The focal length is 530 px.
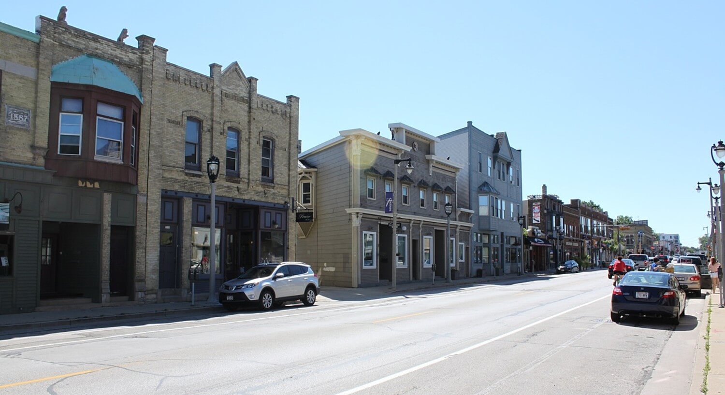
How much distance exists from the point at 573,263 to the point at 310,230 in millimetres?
36312

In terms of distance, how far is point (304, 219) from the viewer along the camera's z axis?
28.3m

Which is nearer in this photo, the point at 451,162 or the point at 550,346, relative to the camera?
the point at 550,346

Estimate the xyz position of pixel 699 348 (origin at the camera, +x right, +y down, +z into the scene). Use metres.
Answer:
(6.58, 2.96, 10.33)

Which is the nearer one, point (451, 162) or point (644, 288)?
point (644, 288)

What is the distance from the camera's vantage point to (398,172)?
34.3 m

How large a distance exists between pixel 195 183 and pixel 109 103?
480cm

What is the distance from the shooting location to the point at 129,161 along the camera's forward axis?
62.0ft

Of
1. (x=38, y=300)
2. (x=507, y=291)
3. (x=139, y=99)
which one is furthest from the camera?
(x=507, y=291)

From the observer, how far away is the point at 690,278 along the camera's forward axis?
23.6m

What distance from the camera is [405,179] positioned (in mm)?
34688

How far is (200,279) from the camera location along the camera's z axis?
21.8 metres

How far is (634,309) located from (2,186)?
721 inches

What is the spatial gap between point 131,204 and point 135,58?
5.55 meters

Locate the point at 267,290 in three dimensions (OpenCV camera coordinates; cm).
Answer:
(-332, 326, 1850)

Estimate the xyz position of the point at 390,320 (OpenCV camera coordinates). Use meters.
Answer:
(0.77, 3.40, 14.60)

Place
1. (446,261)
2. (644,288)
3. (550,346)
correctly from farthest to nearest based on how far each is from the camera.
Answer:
1. (446,261)
2. (644,288)
3. (550,346)

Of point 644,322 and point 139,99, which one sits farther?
point 139,99

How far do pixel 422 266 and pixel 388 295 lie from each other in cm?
1055

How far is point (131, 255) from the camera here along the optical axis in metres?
19.4

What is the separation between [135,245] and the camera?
19.3m

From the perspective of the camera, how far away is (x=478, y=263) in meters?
44.5

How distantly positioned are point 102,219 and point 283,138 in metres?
9.99
